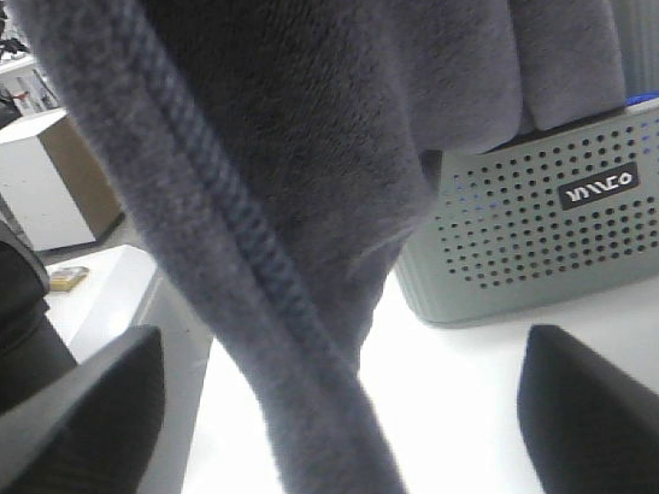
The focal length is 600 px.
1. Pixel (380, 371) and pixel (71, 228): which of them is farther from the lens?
Pixel (71, 228).
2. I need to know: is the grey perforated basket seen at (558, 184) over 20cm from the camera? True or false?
True.
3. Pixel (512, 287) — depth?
About 41.1cm.
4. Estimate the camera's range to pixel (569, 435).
About 10.1cm.
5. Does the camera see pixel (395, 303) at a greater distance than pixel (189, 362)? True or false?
False.
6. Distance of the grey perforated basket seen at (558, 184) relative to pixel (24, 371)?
About 39.5cm.
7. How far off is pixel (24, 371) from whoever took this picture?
About 45.4cm.
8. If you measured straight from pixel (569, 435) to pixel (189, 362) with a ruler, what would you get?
About 130.6cm.
